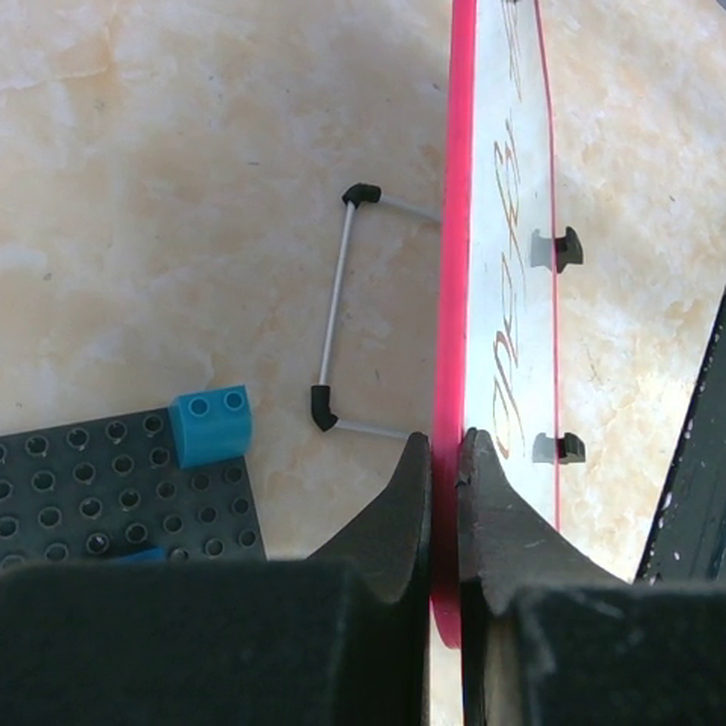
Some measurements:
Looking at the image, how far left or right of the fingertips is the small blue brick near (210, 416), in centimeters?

Left: 11.0 cm.

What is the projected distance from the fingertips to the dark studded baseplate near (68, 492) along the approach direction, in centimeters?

~6.1 cm.

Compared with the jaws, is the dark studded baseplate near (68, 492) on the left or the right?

Left.

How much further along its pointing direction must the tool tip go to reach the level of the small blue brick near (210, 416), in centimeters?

~9.2 cm.

